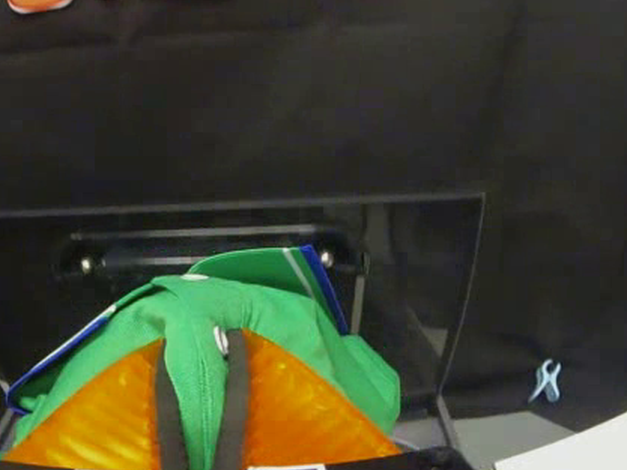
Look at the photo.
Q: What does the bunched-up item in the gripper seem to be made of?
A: Fabric
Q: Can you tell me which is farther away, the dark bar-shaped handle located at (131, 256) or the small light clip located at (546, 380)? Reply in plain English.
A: Out of the dark bar-shaped handle located at (131, 256) and the small light clip located at (546, 380), the one further from the camera is the small light clip.
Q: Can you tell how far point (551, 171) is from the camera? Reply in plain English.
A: In camera coordinates, point (551, 171) has a depth of 867 mm.
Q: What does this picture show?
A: It shows a gripper holding a piece of green cloth with blue and white trim in front of a dark panel.
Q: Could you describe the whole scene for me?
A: A gripper with orange fingers is holding a bunched green item with blue and white edging. Behind it is a dark panel with a bar-shaped fitting, set among black surroundings. A small light blue clip-like object lies off to the right, and part of something orange peeks in at the top left.
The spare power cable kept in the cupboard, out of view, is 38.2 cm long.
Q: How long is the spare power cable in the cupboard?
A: The spare power cable is 38.2 cm long.
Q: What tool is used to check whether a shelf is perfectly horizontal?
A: A spirit level
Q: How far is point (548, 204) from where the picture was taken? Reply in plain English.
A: Point (548, 204) appears at a camera distance of 905 mm.
